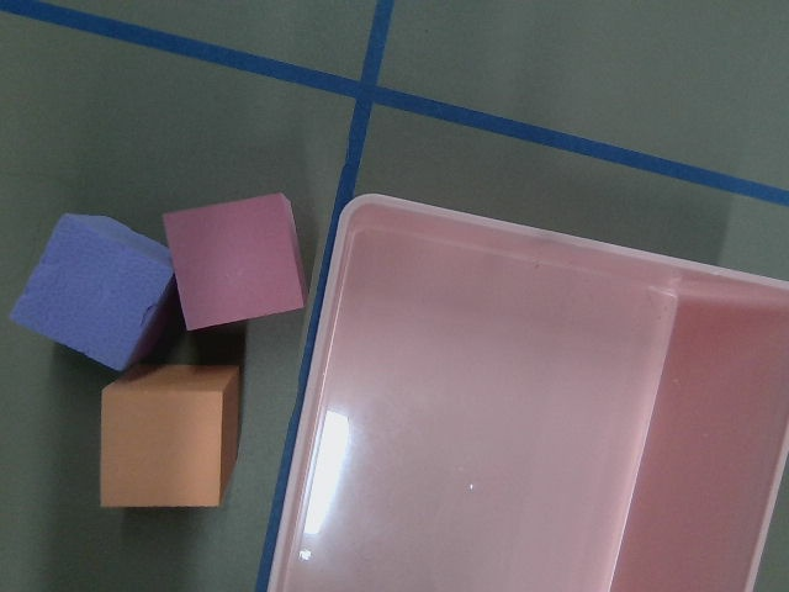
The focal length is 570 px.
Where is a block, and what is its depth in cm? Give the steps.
Pixel: (237, 258)
Endpoints: (175, 272), (298, 248)
Apparent size = √((298 - 175)² + (272 - 248)²) = 125 px
Physical size ≈ 6.3 cm
Distance from the camera = focal length × physical size / apparent size = 570 × 6.3 / 125 = 28.7 cm
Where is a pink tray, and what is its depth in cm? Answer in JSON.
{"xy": [546, 412], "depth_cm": 37.6}
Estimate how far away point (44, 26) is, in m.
0.320
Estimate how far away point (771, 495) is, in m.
0.292
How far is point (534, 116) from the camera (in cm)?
35.8
